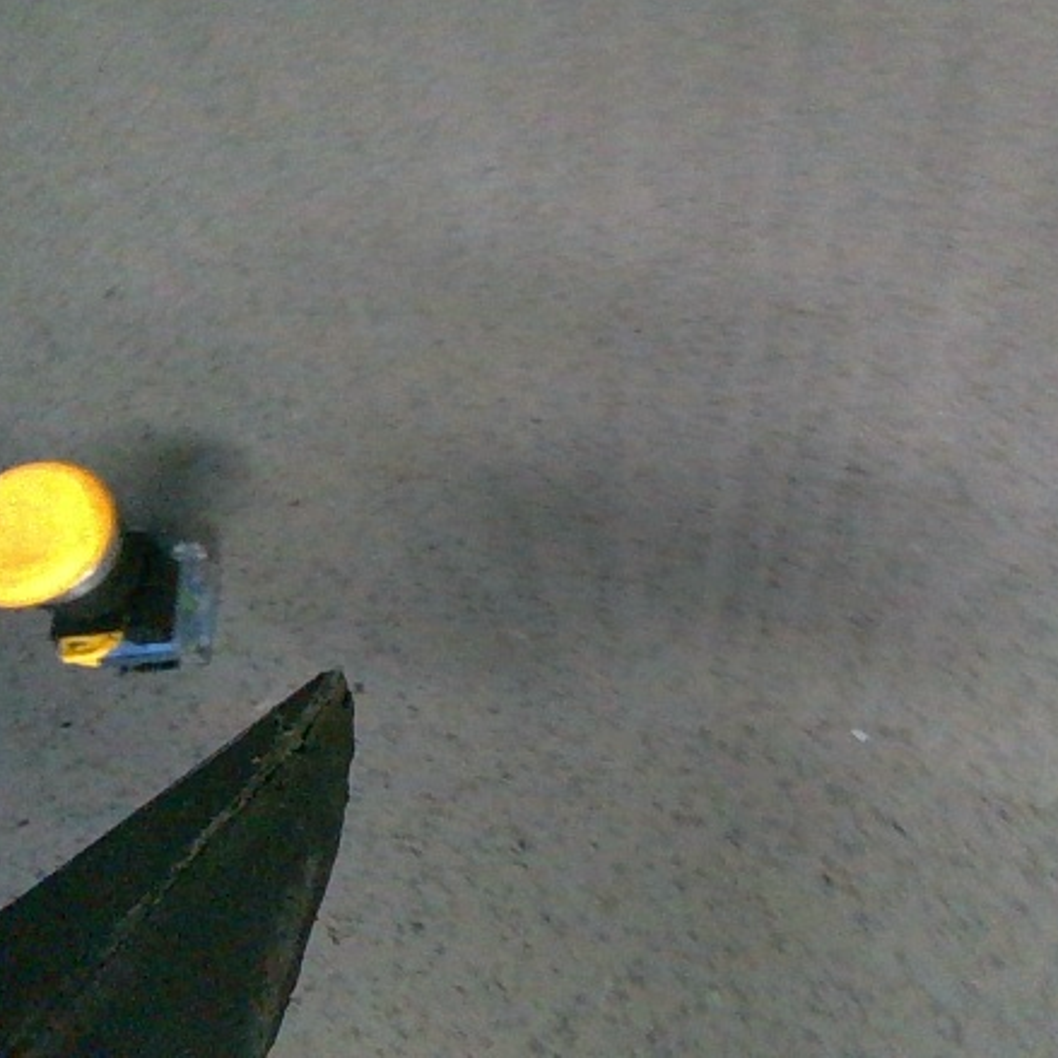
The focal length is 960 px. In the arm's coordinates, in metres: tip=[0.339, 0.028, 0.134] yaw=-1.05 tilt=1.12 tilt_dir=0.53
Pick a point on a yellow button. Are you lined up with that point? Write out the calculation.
Yellow button: at (37, 529)
Spot straight below the gripper: (694, 963)
Error right in the image ≈ -0.161 m
Error up in the image ≈ 0.081 m
Image right, in the arm's axes = (cos(yaw), sin(yaw)) = (cos(-1.05), sin(-1.05)) = (0.498, -0.867)
Image up, in the arm's axes = (-sin(yaw), cos(yaw)) = (0.867, 0.498)
Move = error right * image right + error up * image up = -0.161 * (0.498, -0.867) + 0.081 * (0.867, 0.498) = (-0.010, 0.180) m
Goal = tip + move = (0.339, 0.028) + (-0.010, 0.180) = (0.329, 0.208) m
Distance to move = sqrt((-0.010)^2 + 0.180^2) = 0.180 m
Lined up (within 0.02 m)? 0.180 >= 0.02, so no
